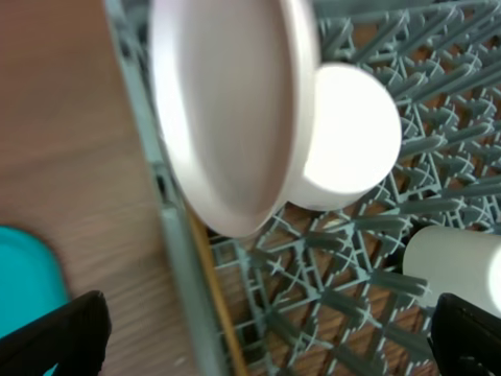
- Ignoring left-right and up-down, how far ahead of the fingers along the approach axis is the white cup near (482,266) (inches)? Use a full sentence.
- In the pointing direction, the distance still to close between the jaws and the white cup near (482,266) is 5.0 in.
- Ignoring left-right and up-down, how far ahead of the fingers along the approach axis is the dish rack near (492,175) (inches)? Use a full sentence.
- In the pointing direction, the distance still to close between the jaws and the dish rack near (492,175) is 10.6 in.
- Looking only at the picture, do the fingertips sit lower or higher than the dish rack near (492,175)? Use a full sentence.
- The fingertips are lower in the picture.
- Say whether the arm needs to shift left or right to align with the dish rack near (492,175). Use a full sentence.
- To bring the tool in line with the dish rack near (492,175), nudge it right.
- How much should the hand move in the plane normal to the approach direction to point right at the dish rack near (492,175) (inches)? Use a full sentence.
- To line the gripper up with the dish rack near (492,175) in its own frame, it should move 9.5 in right and 2.8 in down.
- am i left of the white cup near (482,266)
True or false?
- true
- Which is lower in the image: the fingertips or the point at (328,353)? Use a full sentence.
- The point at (328,353) is lower in the image.
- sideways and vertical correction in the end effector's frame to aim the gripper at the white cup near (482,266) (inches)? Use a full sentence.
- To line the gripper up with the white cup near (482,266) in its own frame, it should move 6.0 in right and 3.2 in down.
